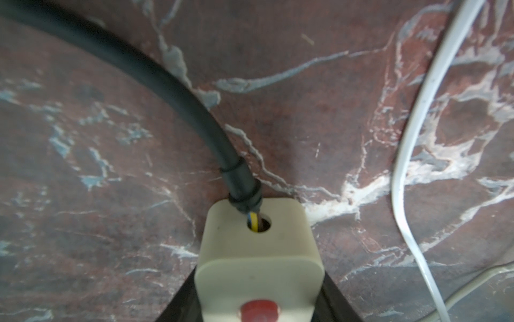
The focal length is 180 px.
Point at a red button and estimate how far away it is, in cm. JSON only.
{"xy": [259, 310], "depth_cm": 6.8}
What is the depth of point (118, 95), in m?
0.061
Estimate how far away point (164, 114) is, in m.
0.065
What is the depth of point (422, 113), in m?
0.073
